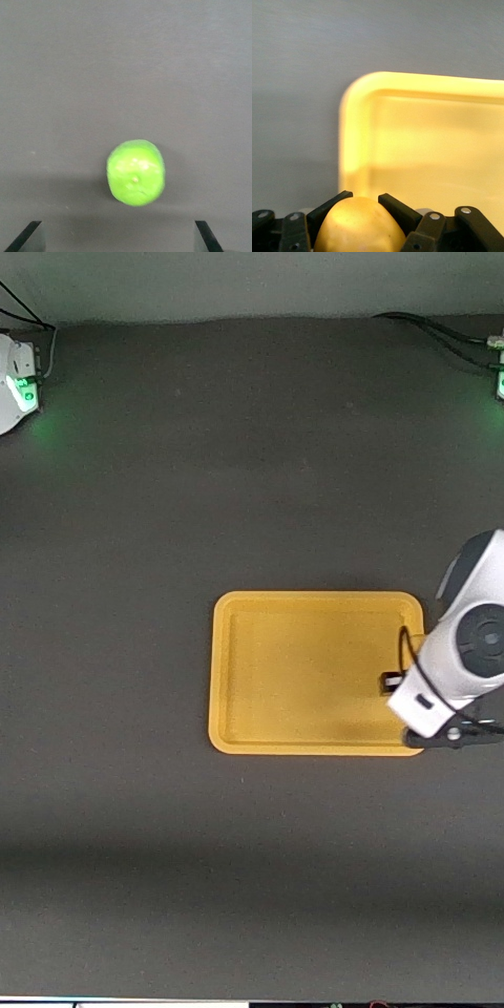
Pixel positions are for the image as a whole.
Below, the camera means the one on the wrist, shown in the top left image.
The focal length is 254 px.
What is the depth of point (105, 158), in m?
0.329
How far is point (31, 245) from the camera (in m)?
0.131
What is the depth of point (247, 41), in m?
0.307
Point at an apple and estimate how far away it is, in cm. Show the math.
Position in the image: (136, 172)
Edges: (106, 173), (164, 173)
Span in the image = 164 − 106 = 58 px
Real span ≈ 6.2 cm
Distance from the camera = focal length × real span / span in the image = 254 × 6.2 / 58 = 27.2 cm
